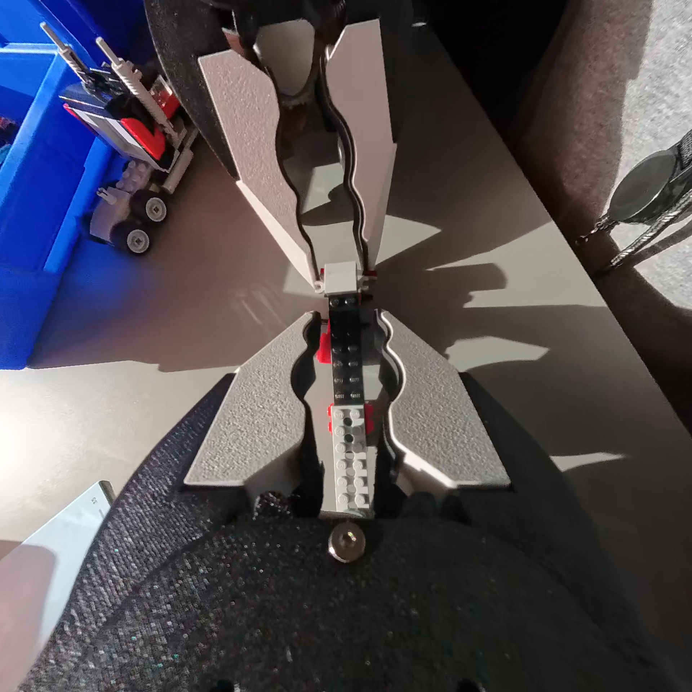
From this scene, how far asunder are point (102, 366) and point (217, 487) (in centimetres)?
17.6

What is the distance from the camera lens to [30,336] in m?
0.18

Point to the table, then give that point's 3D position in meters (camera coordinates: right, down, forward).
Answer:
[112, 412], at (-0.142, 0.040, 0.176)

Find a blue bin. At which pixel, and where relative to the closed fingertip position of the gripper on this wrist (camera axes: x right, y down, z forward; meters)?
(34, 187), offset (-0.176, -0.073, 0.012)

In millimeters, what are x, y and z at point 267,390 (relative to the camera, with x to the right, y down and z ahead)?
(-24, 13, 88)

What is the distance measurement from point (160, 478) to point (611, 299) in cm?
23.9

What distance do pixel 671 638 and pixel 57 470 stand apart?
315 mm

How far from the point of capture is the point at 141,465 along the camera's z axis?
67 millimetres

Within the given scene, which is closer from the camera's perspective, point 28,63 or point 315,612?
point 315,612

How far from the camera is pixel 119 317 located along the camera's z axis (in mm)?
190

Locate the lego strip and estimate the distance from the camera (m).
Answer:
(346,374), 0.143 m

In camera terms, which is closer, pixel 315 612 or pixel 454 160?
pixel 315 612

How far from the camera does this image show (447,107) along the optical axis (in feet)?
0.62

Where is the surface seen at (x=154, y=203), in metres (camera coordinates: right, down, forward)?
(-0.125, -0.093, 0.189)

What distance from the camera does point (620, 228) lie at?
0.16 meters

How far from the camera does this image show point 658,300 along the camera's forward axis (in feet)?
0.53

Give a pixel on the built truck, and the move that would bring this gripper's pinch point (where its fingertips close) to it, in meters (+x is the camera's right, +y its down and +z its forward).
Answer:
[138,150], offset (-0.125, -0.102, 0.022)

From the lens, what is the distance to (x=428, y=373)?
0.09 metres

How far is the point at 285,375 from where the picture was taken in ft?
0.30

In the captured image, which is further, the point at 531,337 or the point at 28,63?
the point at 28,63

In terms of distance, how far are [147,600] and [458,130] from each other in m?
0.25
